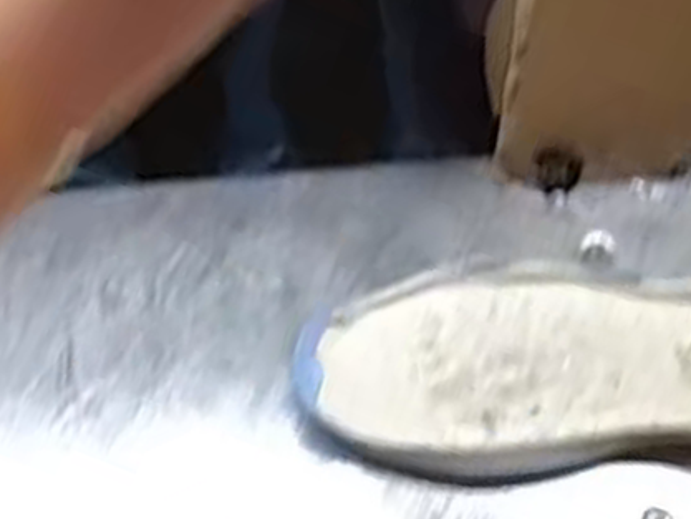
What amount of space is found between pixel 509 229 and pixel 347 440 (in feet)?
0.488

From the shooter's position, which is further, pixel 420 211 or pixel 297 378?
pixel 420 211

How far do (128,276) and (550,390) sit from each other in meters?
0.214

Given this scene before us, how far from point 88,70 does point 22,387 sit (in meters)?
0.374

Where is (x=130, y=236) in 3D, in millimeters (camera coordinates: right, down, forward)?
(-110, -12, 657)

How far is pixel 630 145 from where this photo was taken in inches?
26.11

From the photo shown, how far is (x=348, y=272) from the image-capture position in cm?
65.2

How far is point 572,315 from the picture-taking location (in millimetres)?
621

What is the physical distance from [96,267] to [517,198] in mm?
219

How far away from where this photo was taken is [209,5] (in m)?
0.276

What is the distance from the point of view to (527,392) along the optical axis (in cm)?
60.0

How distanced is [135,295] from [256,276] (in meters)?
0.061

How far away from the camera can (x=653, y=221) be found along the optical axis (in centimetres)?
66.7

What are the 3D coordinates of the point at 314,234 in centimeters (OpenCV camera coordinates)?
(-1.6, -1.3, 66.1)

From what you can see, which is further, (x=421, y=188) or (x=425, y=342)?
(x=421, y=188)

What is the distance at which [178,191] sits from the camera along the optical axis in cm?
67.3

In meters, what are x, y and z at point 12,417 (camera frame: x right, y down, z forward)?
(-0.157, 0.074, 0.610)

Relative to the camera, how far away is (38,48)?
261mm

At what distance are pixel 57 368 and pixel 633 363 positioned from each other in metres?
0.272

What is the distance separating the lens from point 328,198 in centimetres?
67.2
